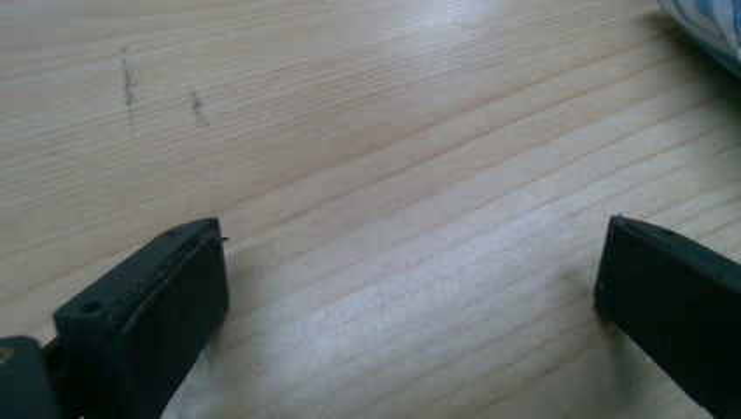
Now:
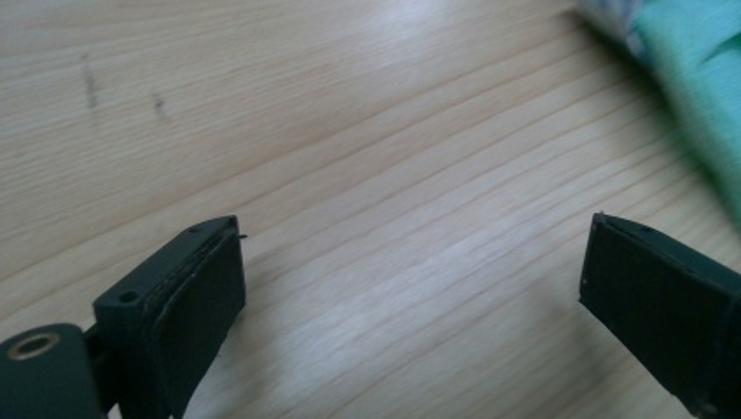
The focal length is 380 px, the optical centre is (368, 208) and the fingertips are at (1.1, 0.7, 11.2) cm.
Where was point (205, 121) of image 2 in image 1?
[245, 125]
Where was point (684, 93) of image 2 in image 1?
out of view
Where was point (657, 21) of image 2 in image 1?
out of view
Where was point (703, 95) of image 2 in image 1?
out of view
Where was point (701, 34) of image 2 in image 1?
out of view
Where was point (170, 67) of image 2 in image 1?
[210, 64]
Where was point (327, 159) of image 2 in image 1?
[375, 175]
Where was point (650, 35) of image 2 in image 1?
out of view
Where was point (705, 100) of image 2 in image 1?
out of view
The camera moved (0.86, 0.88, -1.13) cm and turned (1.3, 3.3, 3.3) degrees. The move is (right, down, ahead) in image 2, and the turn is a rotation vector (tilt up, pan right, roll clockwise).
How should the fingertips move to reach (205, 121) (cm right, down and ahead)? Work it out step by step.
Match in image 1: (245, 125)
Lens distortion: small
Without the rotation = (245, 125) rotated by (-1.3, -3.3, -3.3) degrees = (217, 140)
Disparity in y = 140 - 121 = 19 px
Pixels from centre = 140 - 208 = -68 px
Depth = (focal length × move down - pixels from centre × move ahead) / disparity = (380 × 0.88 - (-68) × (-1.13)) / 19 = (334.4 - 76.84) / 19 = 257.56 / 19 = 13.6 cm
Right of the camera = (x - centre x) × depth / focal length = (205 - 368) × 13.6 / 380 = -5.8 cm
Down from the camera = (y - centre y) × depth / focal length = (121 - 208) × 13.6 / 380 = -3.1 cm
Offset = (right, down, depth) - fingertips = (-5.8, -3.1, 13.6) - (1.1, 0.7, 11.2) = (-6.9, -3.8, 2.4) cm
Between the fingers? no
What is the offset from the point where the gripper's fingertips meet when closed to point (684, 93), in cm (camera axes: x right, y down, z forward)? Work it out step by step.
Match in image 1: out of view, so can't triangulate
Estimated depth ≈ 12.2 cm
Right of the camera ≈ 10.3 cm
Down from the camera ≈ -3.8 cm
Offset = (right, down, depth) - fingertips = (10.3, -3.8, 12.2) - (1.1, 0.7, 11.2) = (9.2, -4.5, 1.0) cm
Between the fingers? no
